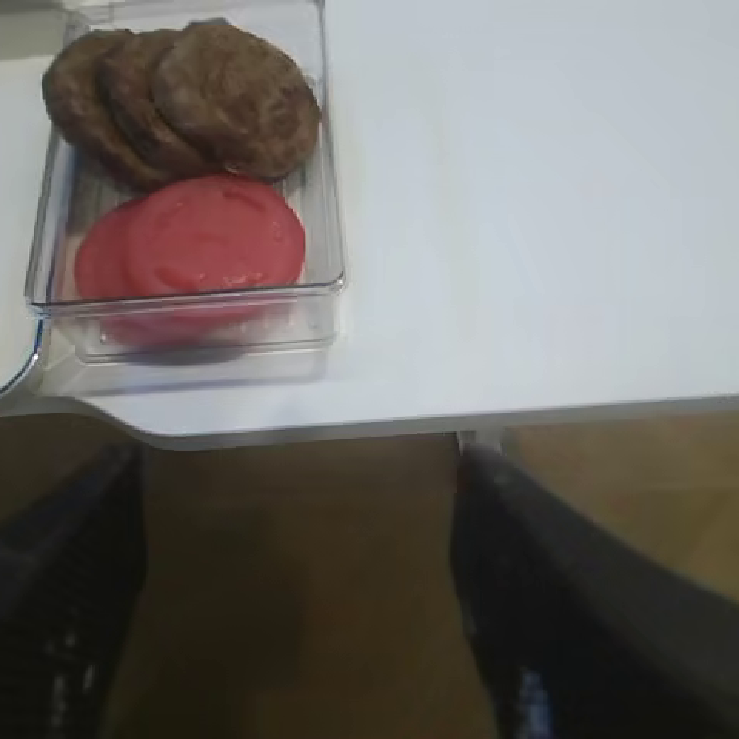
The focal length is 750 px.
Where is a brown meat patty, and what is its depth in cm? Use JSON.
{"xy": [128, 65], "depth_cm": 35.0}
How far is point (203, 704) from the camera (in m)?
1.028
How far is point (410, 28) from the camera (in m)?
0.449
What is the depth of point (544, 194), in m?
0.382
